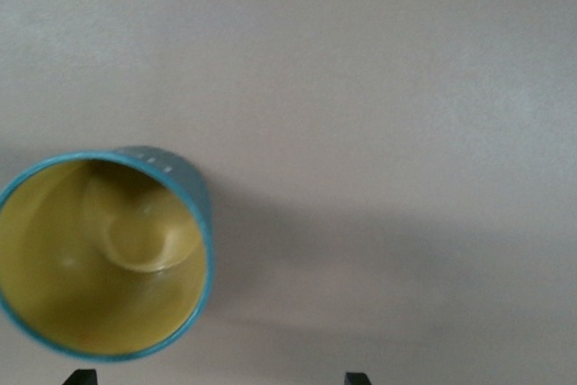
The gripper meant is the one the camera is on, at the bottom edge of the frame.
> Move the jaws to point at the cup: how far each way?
8.0 cm to the left / 3.7 cm up
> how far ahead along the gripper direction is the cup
8.5 cm
